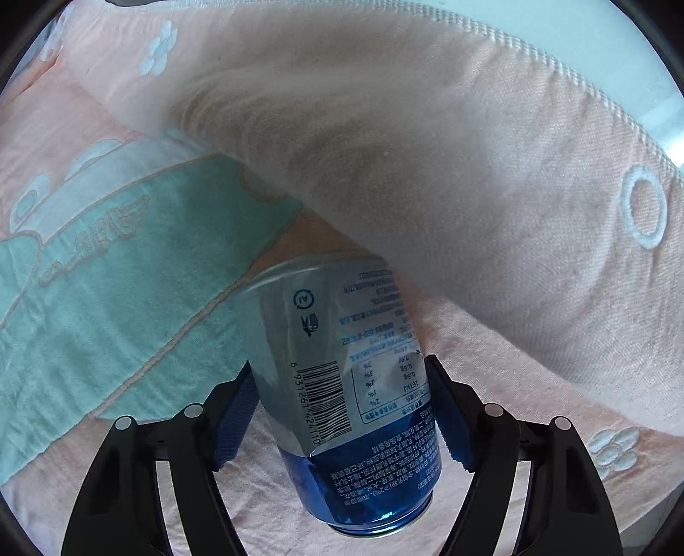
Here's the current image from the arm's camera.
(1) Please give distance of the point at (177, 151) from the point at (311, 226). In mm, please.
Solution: 92
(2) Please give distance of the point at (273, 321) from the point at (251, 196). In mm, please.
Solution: 79
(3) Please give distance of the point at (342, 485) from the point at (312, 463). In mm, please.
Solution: 13
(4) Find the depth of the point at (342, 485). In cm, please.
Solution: 6.8
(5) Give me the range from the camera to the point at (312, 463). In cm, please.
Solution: 7.1
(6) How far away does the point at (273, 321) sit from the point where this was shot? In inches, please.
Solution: 3.1
